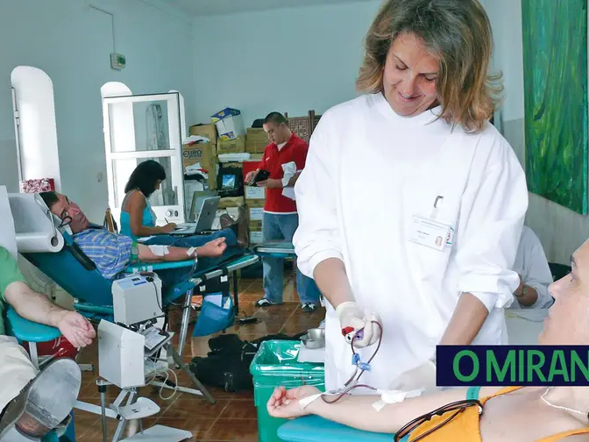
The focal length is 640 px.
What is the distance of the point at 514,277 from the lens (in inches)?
50.4

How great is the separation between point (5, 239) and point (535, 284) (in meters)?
2.19

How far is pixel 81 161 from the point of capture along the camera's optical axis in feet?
18.8

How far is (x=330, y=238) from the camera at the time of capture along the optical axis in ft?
4.73

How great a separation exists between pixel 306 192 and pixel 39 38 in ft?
14.5

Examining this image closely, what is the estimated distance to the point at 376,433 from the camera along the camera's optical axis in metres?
1.23

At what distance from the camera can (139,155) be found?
654 cm

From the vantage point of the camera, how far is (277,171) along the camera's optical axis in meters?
5.42

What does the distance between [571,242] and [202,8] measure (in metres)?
6.31

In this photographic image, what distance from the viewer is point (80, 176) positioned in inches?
225

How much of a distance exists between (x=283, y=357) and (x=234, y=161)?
5439 mm

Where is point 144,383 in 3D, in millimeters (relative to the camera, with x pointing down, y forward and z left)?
(600, 2330, 554)

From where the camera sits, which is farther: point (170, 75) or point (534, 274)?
point (170, 75)

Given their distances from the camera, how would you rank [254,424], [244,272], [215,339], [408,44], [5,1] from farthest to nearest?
[244,272]
[5,1]
[215,339]
[254,424]
[408,44]

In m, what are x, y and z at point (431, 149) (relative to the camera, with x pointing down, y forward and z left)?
(-0.15, 1.34, -0.28)

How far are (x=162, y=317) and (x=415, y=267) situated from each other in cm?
188

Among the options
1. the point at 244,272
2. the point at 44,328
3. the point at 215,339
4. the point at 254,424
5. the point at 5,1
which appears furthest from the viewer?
the point at 244,272

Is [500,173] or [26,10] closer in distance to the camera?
[500,173]

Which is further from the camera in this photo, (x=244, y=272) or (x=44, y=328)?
(x=244, y=272)

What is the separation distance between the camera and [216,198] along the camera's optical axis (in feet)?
15.9

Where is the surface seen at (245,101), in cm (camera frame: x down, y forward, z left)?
(-159, 843, 65)

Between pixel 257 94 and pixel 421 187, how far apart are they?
23.9 ft

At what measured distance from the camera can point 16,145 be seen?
479cm
